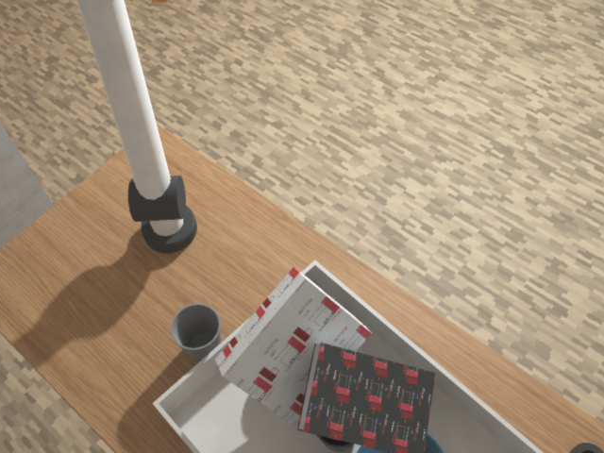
The camera is separated from the point at (260, 411) by 113 cm.
The camera is separated from the book at (366, 400) by 100 cm.
The camera is separated from the box at (287, 343) by 102 cm.
The camera is separated from the cup at (196, 330) by 121 cm.
The camera is separated from the point at (560, 386) by 209 cm.
The camera is separated from the point at (393, 274) by 235 cm.
In this image, the depth of the point at (118, 92) is roughly 104 cm.
